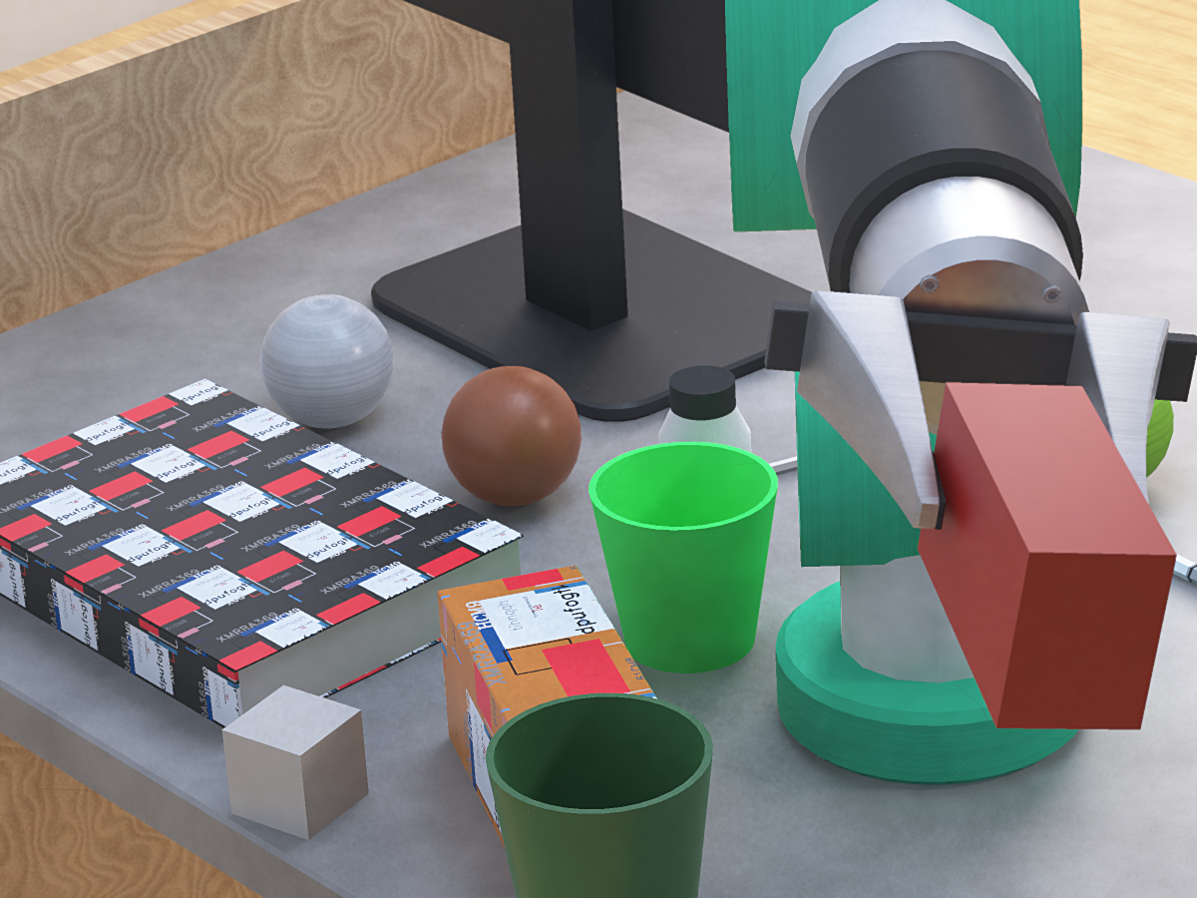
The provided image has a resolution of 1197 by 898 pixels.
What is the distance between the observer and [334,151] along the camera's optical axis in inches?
83.45

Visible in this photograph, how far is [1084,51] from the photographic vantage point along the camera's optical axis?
453.0 cm

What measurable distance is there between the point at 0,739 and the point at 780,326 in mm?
1179

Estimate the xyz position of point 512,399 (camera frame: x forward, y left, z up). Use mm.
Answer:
(1707, 40, 23)

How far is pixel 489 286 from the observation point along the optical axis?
1946mm

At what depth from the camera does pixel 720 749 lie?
153.9 cm

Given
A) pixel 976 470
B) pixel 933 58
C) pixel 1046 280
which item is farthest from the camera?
pixel 933 58

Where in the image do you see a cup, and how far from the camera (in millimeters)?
(685,571), 1562 millimeters

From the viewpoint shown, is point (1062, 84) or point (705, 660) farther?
point (705, 660)

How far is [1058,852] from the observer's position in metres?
1.457

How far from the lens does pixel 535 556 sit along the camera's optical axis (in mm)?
1698

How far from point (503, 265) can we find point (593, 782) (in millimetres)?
619

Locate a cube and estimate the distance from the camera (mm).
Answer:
(295, 761), 1477 mm

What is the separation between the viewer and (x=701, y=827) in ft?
4.427

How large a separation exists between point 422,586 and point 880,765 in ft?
0.770

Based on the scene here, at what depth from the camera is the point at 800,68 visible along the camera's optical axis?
112.8cm

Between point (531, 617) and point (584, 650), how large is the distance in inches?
1.42

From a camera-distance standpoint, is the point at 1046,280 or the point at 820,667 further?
the point at 820,667

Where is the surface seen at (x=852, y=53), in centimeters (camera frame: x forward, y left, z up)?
(110.7, -7.7, 12.0)
